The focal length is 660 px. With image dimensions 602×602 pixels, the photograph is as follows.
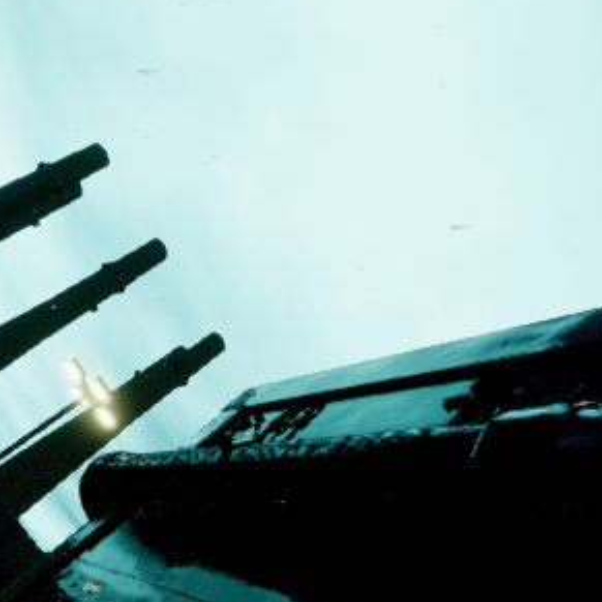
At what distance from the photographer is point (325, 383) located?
514 inches

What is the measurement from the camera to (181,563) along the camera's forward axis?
920cm

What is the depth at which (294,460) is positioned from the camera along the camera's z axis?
7.16 metres

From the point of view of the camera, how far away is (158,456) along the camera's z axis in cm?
1043

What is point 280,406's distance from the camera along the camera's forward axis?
13939 mm

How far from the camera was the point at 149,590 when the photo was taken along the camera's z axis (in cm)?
887

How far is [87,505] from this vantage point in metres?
13.2

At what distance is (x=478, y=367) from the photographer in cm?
987
